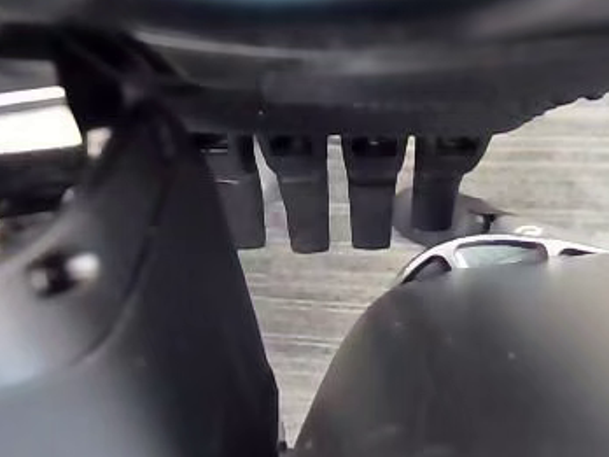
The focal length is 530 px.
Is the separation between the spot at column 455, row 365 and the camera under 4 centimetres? nope
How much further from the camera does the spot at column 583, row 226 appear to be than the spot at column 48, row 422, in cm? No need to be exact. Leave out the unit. 51
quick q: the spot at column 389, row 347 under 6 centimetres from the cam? nope
